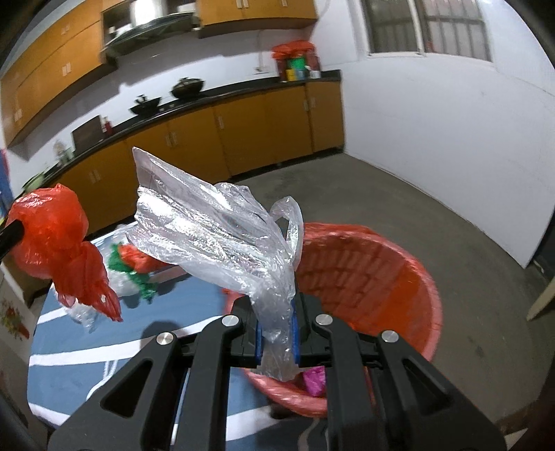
sensor-to-spot at pixel column 376, row 68 distance (m) ... 1.163
depth to the spot at pixel column 117, row 349 (m) ... 0.207
red-lined bin pixel ... column 381, row 278
